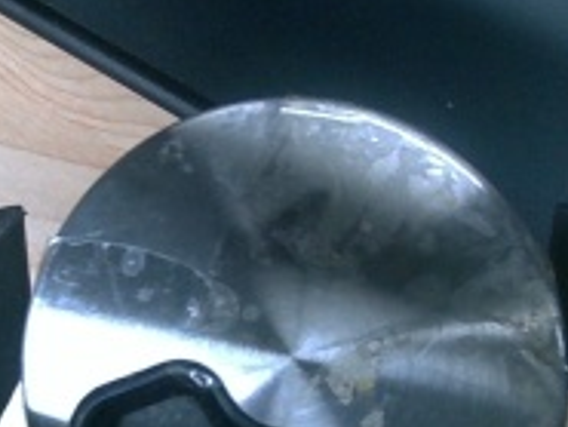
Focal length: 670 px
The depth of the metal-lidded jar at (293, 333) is 82 millimetres.
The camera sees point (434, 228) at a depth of 84 millimetres.
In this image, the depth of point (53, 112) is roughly 224 millimetres.
